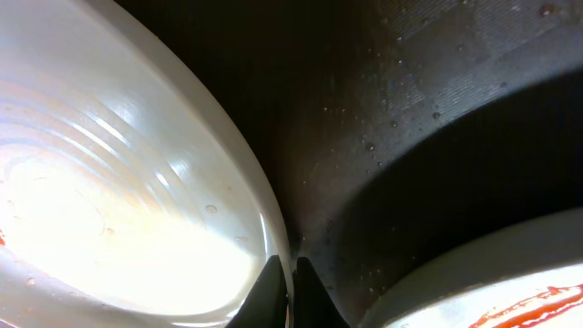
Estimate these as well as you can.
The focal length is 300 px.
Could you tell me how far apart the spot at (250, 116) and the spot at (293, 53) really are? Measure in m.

0.020m

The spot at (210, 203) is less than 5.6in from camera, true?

yes

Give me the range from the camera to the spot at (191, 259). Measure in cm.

11.9cm

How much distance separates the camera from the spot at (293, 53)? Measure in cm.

6.6cm

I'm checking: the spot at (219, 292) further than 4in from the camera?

yes

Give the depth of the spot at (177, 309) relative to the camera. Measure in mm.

143mm

